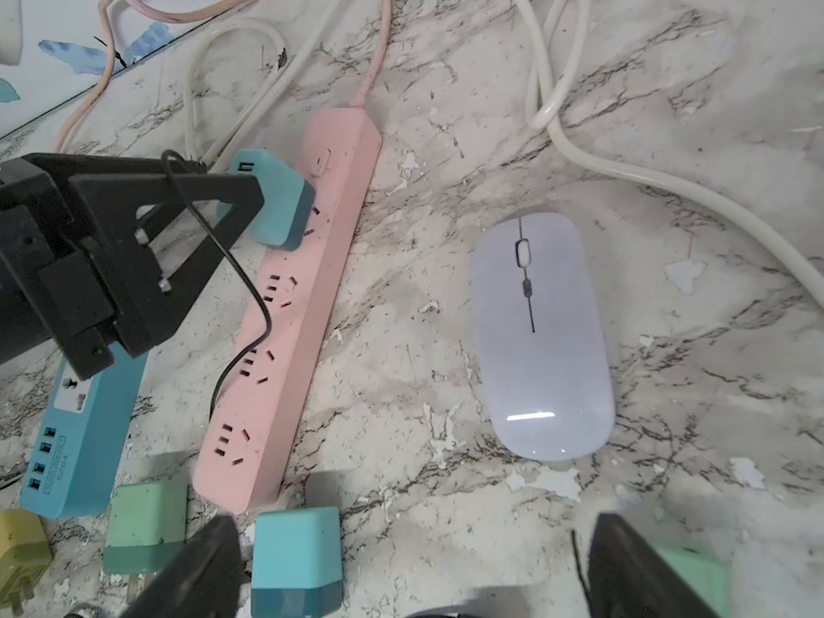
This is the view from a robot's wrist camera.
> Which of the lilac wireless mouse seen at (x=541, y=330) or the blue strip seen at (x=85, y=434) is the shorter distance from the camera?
The lilac wireless mouse
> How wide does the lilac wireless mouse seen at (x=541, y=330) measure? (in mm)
About 57 mm
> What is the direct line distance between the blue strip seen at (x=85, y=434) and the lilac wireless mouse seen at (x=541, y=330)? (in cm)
About 29.6 cm
